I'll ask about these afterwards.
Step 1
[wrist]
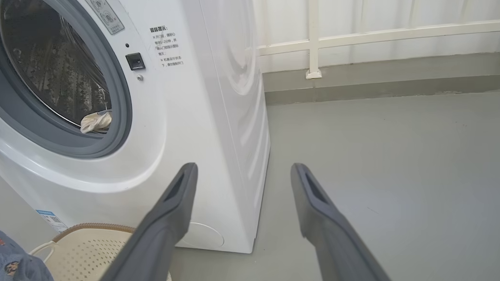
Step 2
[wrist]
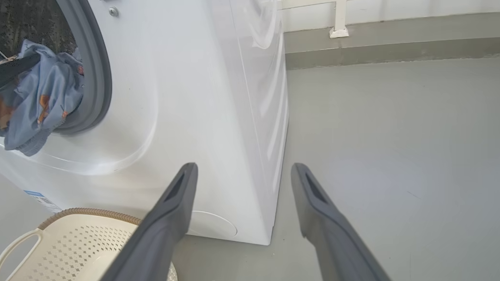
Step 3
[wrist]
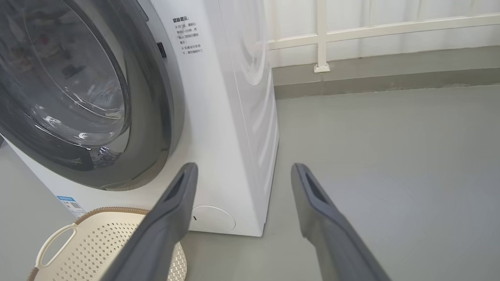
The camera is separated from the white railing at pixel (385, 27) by 890 mm.
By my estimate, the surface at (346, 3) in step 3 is 885 mm from the camera.
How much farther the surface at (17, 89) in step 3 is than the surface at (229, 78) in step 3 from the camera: 67 mm.
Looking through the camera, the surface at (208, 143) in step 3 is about 373 mm away.
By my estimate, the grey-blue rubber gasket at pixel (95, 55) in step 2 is 223 mm from the camera.
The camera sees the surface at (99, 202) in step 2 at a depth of 430 mm.
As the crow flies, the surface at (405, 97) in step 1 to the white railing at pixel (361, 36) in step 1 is 286 mm.
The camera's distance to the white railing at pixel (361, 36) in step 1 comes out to 896 mm.
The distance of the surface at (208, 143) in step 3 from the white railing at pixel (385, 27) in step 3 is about 898 mm.
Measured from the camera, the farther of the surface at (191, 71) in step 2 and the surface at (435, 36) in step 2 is the surface at (435, 36) in step 2.
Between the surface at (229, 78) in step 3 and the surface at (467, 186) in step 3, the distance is 596 mm.
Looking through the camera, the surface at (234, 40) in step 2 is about 210 mm away.
